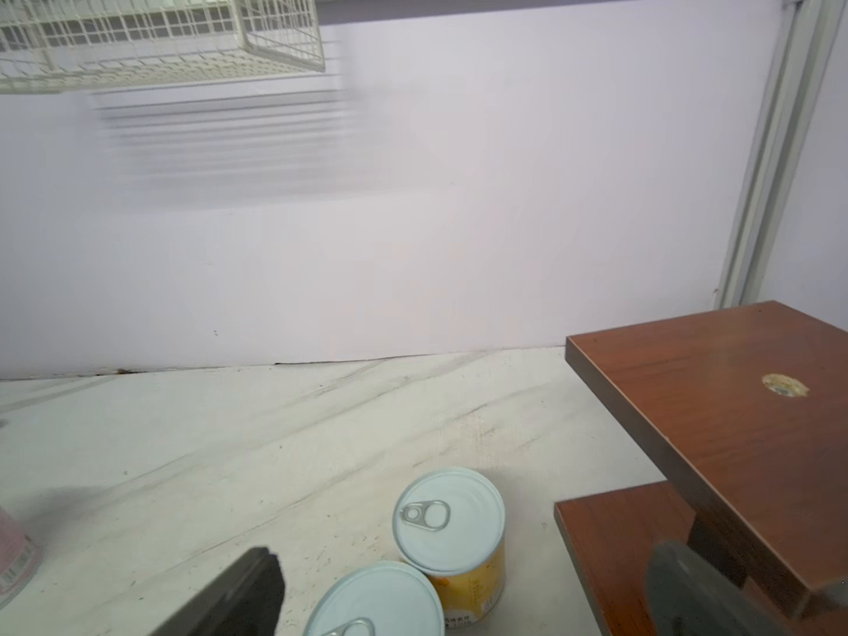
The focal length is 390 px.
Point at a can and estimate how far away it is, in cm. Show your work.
Pixel: (449, 512)
Edge pixels: (418, 568), (505, 515)
Size in pixels = sqrt((505 - 418)**2 + (568 - 515)**2) = 102 px
Real size ~ 6.2 cm
Depth = focal length * real size / size in pixels = 390 * 6.2 / 102 = 23.7 cm
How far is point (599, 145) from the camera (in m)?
0.416
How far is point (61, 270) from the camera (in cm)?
48.2
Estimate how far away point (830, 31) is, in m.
0.340
